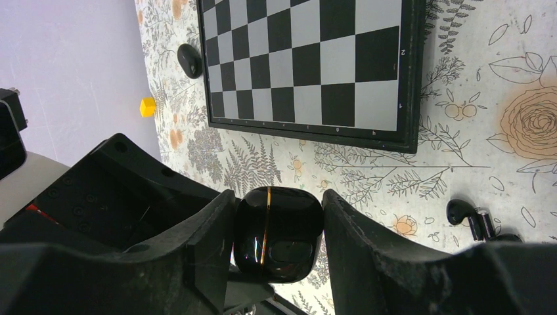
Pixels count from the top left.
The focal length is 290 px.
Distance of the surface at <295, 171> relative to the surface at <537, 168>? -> 21cm
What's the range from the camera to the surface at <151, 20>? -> 61cm
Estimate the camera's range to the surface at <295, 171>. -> 33cm
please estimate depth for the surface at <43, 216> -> 13cm
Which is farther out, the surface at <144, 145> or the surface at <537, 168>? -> the surface at <144, 145>
